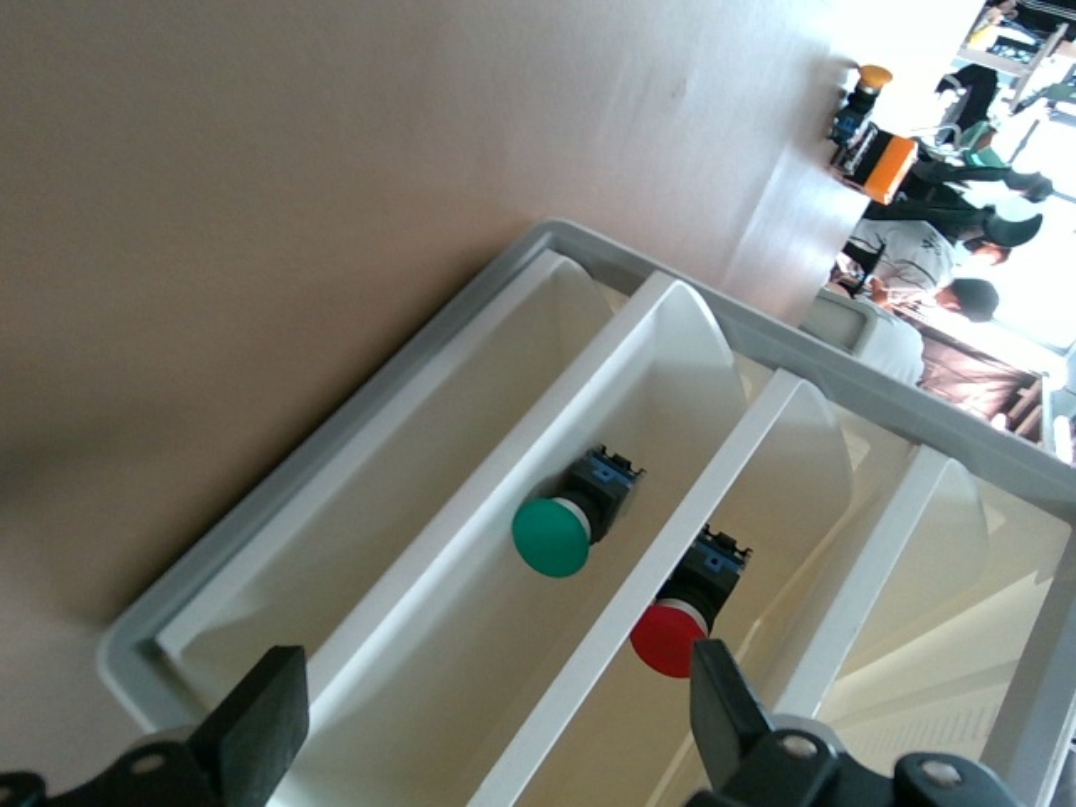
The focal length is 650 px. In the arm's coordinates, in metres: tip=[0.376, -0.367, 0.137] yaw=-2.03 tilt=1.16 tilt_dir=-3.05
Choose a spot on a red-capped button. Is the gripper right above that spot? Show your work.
Red-capped button: pixel (671, 639)
Spot straight below the gripper: (176, 375)
Gap right in the image: about 0.067 m
Gap up in the image: about -0.120 m
Image right, in the arm's axes = (cos(yaw), sin(yaw)) = (cos(-2.03), sin(-2.03)) = (-0.443, -0.896)
Image up, in the arm's axes = (-sin(yaw), cos(yaw)) = (0.896, -0.443)
Move = gap right * image right + gap up * image up = 0.067 * (-0.443, -0.896) + (-0.120) * (0.896, -0.443) = (-0.137, -0.007) m
Target = tip + move = (0.376, -0.367) + (-0.137, -0.007) = (0.239, -0.374) m
Distance to move = sqrt((-0.137)^2 + (-0.007)^2) = 0.137 m
Lined up (within 0.02 m)? 0.137 >= 0.02, so no
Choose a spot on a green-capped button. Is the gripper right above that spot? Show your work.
Green-capped button: pixel (553, 535)
Spot straight below the gripper: (176, 375)
Gap right in the image: about 0.069 m
Gap up in the image: about -0.106 m
Image right, in the arm's axes = (cos(yaw), sin(yaw)) = (cos(-2.03), sin(-2.03)) = (-0.443, -0.896)
Image up, in the arm's axes = (-sin(yaw), cos(yaw)) = (0.896, -0.443)
Move = gap right * image right + gap up * image up = 0.069 * (-0.443, -0.896) + (-0.106) * (0.896, -0.443) = (-0.126, -0.015) m
Target = tip + move = (0.376, -0.367) + (-0.126, -0.015) = (0.250, -0.382) m
Distance to move = sqrt((-0.126)^2 + (-0.015)^2) = 0.127 m
Lined up (within 0.02 m)? 0.127 >= 0.02, so no
